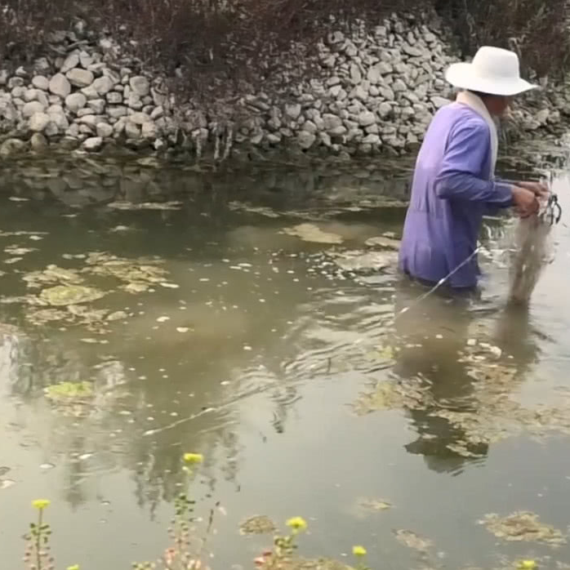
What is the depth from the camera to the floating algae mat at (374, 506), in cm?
410.5
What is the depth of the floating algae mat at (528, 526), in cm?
402.3
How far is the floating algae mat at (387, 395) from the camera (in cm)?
512.1
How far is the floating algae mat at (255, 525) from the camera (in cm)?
389.5
